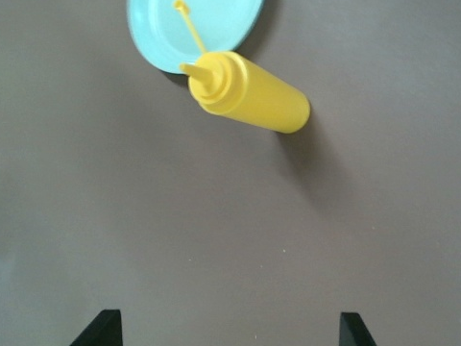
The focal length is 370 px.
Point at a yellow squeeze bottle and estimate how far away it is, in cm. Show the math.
Position in the image: (231, 87)
Edge pixels: (203, 109), (243, 57)
Apparent size = √((243 - 203)² + (109 - 57)²) = 66 px
Real size ≈ 4.8 cm
Distance = focal length · real size / apparent size = 370 · 4.8 / 66 = 26.9 cm
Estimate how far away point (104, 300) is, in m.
0.531
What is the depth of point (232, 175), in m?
0.430
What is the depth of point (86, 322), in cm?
54.9
